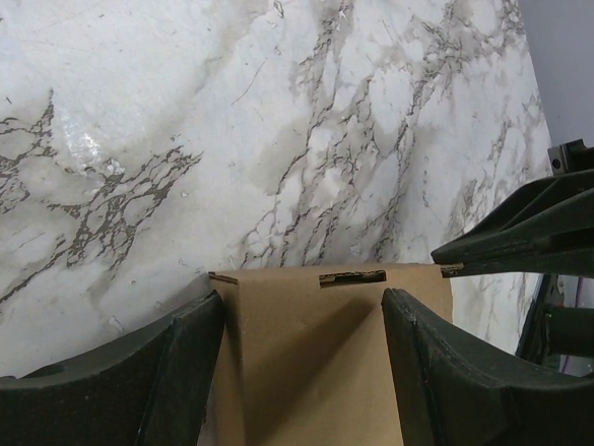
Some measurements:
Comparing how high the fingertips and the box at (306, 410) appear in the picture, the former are higher.
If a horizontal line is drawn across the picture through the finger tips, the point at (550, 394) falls below it.
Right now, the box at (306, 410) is 1.5 inches from the gripper tips.
